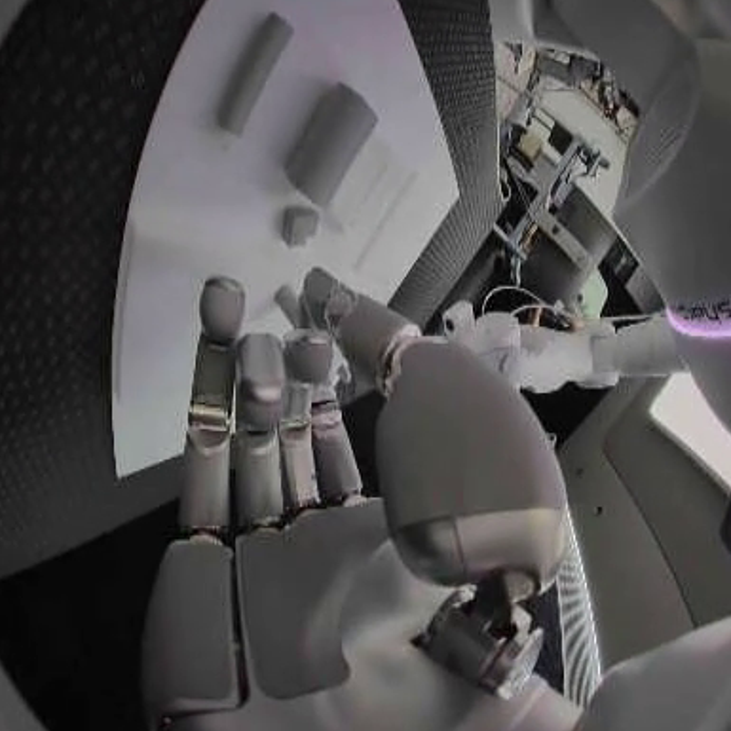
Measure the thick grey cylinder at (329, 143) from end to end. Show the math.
Physical size ≈ 5.4 cm
Edge pixels: (301, 190), (358, 96)
Size in pixels = √((358 − 301)² + (190 − 96)²) = 110 px
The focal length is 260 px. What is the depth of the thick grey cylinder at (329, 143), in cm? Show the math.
Distance = focal length × physical size / size in pixels = 260 × 5.4 / 110 = 12.8 cm
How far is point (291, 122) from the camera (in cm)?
12.5
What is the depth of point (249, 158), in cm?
12.3
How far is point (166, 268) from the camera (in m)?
0.125
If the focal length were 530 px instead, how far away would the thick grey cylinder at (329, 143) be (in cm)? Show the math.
Distance = focal length × physical size / size in pixels = 530 × 5.4 / 110 = 26.0 cm
